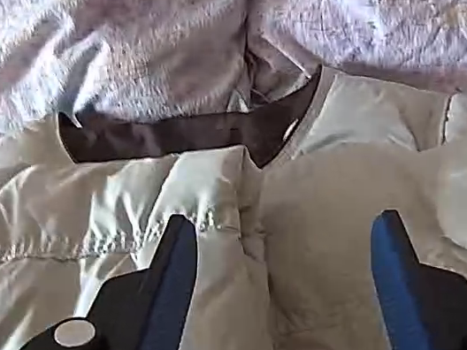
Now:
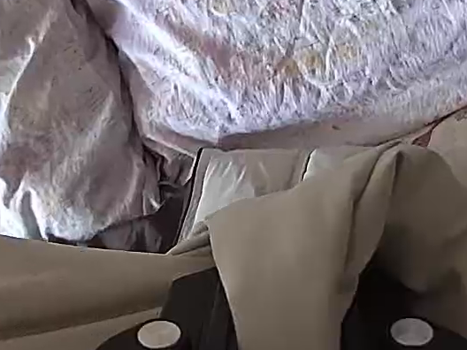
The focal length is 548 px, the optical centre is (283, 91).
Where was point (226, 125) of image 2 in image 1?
[361, 49]
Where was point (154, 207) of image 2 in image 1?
[242, 109]
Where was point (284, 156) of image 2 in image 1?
[424, 91]
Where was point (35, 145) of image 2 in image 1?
out of view
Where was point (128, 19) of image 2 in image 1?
out of view
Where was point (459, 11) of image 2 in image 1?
out of view
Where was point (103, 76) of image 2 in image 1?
out of view
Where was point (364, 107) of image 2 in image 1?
out of view
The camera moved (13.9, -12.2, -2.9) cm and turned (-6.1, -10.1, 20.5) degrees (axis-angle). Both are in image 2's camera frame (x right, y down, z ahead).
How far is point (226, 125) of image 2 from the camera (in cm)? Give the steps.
Match in image 1: (361, 49)
Lens distortion: small
With the camera's turn undone = (361, 49) rotated by (6.1, 10.1, -20.5) degrees = (431, -56)
Disparity in x = 431 - 226 = 205 px
Pixels from centre = 431 - 283 = 148 px
Depth = (focal length × move right - pixels from centre × move ahead) / disparity = (548 × 13.9 - 148 × (-2.9)) / 205 = (7617.2 - (-429.2)) / 205 = 8046.4 / 205 = 39.3 cm
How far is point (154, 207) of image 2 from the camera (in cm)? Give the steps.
Match in image 1: (242, 109)
Lens distortion: too large to triangulate
Depth ≈ 41.3 cm
